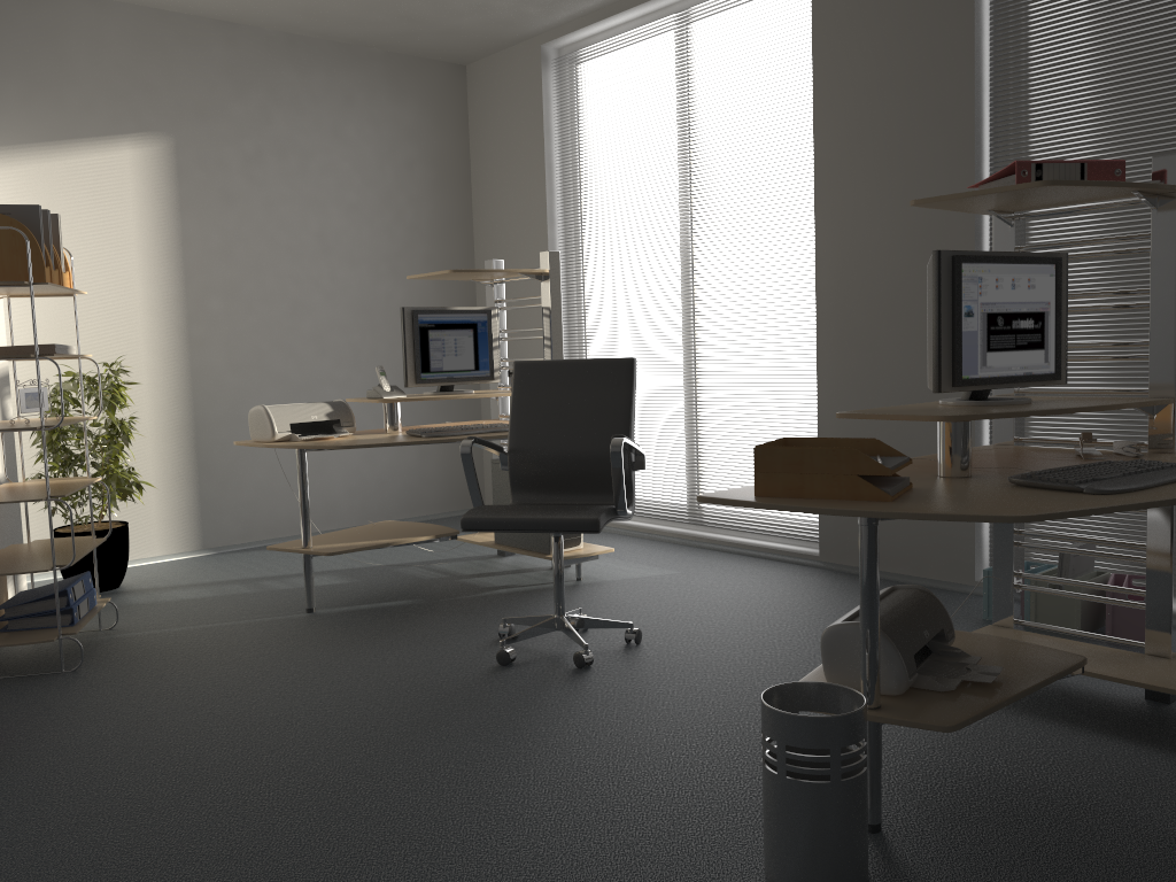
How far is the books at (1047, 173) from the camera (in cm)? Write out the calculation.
Endpoints: (970, 186), (1125, 178)
Real size ≈ 43.8 cm
Apparent size = √((1125 - 970)² + (186 - 178)²) = 155 px
Focal length ≈ 1020 px
Distance = focal length × real size / apparent size = 1020 × 43.8 / 155 = 288.2 cm
